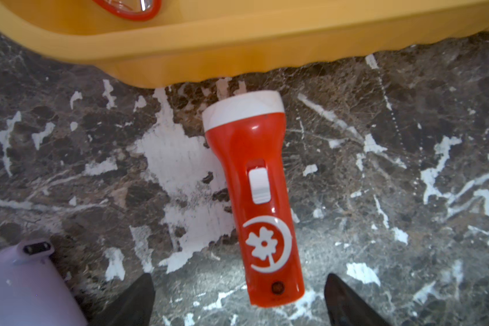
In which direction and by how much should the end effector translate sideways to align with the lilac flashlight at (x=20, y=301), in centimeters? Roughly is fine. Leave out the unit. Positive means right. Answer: -13
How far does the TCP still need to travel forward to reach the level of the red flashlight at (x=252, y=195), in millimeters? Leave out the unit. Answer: 26
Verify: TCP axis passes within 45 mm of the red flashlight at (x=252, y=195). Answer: Yes.
